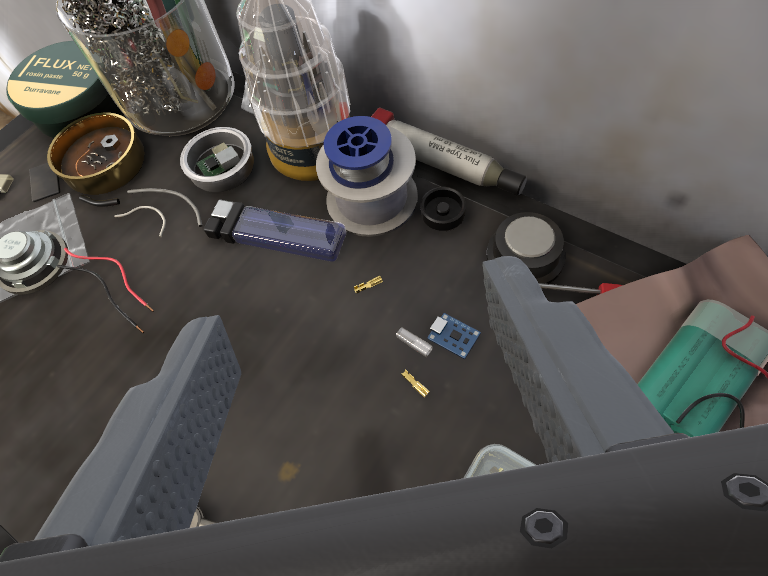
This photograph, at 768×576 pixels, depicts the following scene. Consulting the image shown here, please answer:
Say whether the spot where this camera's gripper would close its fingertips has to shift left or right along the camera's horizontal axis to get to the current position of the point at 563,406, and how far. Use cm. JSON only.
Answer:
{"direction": "right", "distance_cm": 3.7}

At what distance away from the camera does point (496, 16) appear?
0.254 metres

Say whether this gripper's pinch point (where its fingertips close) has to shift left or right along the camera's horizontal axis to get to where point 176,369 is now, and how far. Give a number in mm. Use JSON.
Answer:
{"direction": "left", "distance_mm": 40}

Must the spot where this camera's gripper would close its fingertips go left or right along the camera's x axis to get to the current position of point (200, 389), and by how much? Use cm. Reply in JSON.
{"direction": "left", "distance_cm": 3.5}

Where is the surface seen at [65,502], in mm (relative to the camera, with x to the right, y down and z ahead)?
(-54, 36, 93)

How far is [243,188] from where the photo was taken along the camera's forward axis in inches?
13.49

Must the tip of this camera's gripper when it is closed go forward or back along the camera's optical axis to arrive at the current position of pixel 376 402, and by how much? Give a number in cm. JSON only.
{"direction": "forward", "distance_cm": 11.7}

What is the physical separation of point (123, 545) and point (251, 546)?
0.017 metres

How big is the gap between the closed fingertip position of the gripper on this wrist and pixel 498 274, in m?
0.041

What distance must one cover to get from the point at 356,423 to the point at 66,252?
20.6 cm

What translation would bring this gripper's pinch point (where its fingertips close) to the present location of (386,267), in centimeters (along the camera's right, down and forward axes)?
(0.9, -2.0, 15.3)

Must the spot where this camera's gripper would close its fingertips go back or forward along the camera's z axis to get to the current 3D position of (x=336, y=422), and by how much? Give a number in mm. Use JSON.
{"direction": "forward", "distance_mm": 114}

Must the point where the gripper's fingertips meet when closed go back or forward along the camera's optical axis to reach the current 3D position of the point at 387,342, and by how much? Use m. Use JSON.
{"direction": "forward", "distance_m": 0.131}

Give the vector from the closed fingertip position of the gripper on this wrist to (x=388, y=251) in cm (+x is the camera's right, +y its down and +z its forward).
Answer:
(1.0, -2.9, 15.8)

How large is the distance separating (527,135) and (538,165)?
2.2 centimetres

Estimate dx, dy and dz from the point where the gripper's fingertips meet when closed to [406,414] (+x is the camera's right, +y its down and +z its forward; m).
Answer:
(0.018, 0.053, 0.112)

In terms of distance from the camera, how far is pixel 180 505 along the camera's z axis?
108 millimetres

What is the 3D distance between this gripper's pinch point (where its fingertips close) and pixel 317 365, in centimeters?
13.5

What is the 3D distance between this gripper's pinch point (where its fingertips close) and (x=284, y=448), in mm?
136

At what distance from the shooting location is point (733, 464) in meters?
0.058
